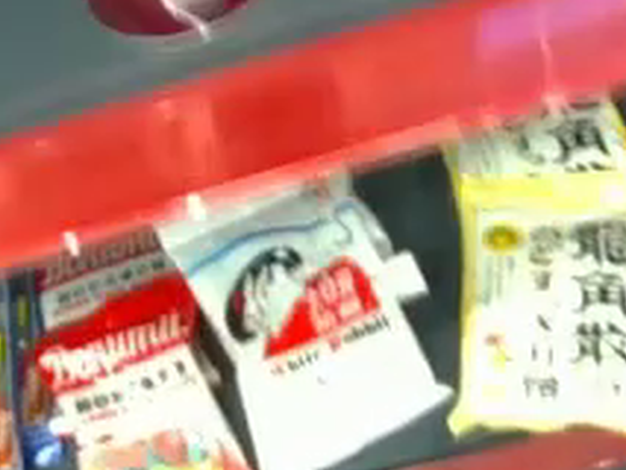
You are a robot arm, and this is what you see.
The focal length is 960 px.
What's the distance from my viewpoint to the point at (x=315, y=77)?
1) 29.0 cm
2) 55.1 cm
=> 1
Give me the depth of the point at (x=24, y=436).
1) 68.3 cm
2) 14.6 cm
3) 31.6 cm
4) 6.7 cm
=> 1
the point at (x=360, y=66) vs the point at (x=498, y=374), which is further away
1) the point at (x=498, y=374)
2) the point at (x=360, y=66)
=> 1
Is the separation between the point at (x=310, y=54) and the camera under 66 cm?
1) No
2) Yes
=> 2
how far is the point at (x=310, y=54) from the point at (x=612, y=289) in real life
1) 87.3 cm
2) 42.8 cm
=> 2
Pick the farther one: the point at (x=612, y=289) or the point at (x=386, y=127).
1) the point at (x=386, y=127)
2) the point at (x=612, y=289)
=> 2
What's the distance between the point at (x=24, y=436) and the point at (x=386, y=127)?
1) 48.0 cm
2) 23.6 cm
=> 1
